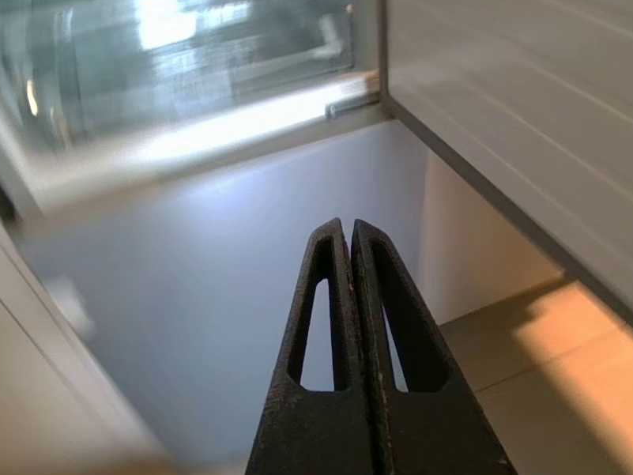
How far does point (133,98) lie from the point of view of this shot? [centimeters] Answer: Around 72 cm.
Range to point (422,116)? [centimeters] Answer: Around 68 cm.
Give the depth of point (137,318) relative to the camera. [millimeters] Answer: Around 830 mm.
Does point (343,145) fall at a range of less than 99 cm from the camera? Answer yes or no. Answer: Yes.
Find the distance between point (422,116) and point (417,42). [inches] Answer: Around 4 in.
